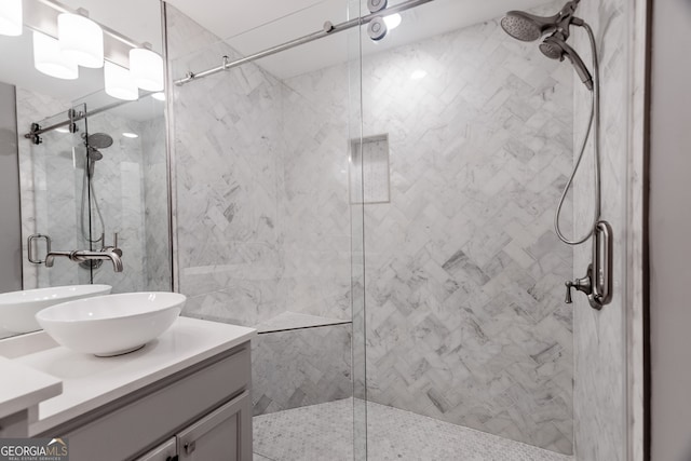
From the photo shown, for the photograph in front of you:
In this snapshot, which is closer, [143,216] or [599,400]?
[599,400]

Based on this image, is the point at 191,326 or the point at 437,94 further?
the point at 437,94

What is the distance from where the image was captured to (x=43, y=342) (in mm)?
1117

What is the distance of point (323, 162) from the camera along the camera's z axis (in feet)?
7.38

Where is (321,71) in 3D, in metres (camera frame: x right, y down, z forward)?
(-0.17, -1.14, 2.20)

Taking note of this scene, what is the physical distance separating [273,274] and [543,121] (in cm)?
201

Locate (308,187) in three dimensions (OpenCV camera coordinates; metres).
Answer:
(-0.28, -0.33, 2.31)

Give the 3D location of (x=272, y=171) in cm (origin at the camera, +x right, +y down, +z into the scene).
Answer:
(-56, -45, 234)

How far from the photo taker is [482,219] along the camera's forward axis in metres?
1.90

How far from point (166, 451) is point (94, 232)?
96 cm

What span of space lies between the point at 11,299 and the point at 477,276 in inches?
85.0

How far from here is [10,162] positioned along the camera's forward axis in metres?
1.07

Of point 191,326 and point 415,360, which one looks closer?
point 191,326

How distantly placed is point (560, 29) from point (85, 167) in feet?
6.52

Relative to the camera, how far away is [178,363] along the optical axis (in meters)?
0.96

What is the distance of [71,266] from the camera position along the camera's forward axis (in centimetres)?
124

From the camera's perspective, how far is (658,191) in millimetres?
681

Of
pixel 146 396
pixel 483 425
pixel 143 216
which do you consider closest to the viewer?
pixel 146 396

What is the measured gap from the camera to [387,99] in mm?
2127

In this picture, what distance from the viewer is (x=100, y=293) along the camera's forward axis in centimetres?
133

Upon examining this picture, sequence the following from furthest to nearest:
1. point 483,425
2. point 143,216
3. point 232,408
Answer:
point 483,425 > point 143,216 > point 232,408

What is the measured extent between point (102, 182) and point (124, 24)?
0.82 meters

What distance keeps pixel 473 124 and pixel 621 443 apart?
5.31 ft
